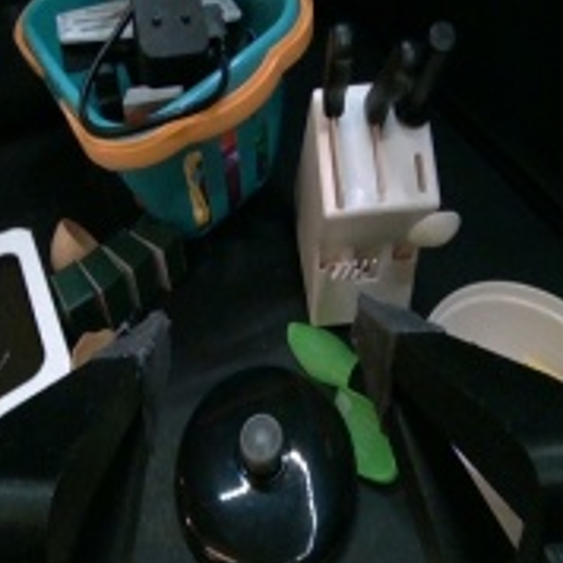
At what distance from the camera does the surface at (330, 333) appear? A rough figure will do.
35 centimeters
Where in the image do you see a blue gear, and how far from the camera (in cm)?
I don't see a blue gear.
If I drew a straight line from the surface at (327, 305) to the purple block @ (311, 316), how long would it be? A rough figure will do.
I can't see the purple block here.
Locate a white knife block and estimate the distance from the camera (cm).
(368, 197), 28 centimeters
